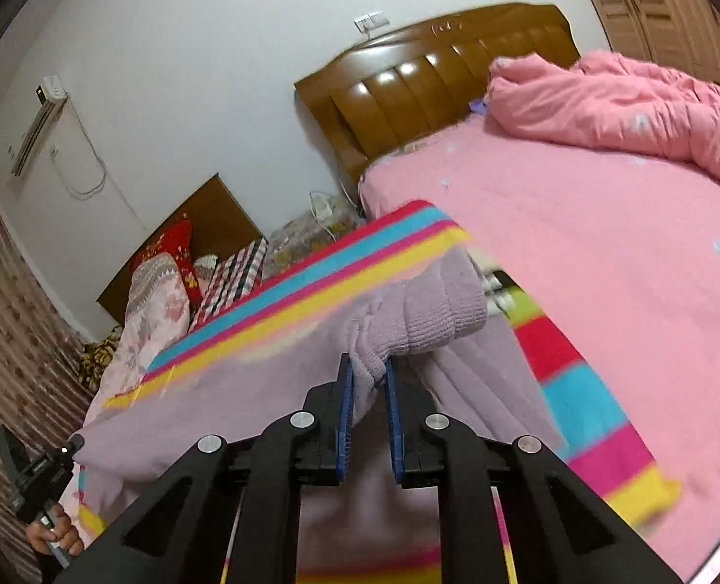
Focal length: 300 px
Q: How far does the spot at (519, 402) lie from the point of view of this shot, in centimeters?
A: 18.2 centimeters
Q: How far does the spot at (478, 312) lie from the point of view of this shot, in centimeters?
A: 12.5 centimeters
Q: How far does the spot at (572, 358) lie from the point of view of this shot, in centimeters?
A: 19.3 centimeters
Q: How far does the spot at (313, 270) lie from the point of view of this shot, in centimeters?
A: 52.6 centimeters
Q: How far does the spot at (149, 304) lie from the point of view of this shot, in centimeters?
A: 123.0 centimeters
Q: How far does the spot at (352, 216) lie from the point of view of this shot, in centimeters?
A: 124.7 centimeters
